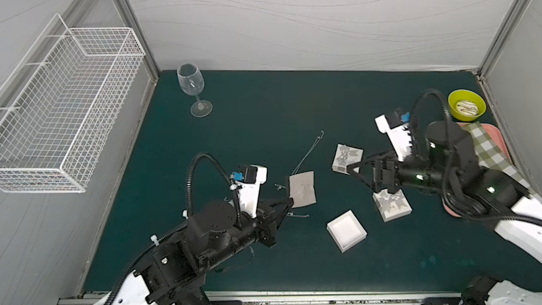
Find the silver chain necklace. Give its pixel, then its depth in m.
(301, 162), 1.012 m
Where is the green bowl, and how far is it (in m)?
(465, 105), 1.107 m
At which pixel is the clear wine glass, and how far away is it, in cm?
(190, 76), 98.8 cm
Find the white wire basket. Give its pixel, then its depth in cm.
(49, 124), 70.1 cm
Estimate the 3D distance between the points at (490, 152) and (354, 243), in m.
0.501
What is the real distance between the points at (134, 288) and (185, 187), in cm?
16.5
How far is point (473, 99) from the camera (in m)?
1.117
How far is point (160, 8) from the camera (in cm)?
105.9
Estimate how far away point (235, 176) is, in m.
0.618
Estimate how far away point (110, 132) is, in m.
0.691
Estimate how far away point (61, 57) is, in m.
0.749
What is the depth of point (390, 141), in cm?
63.7
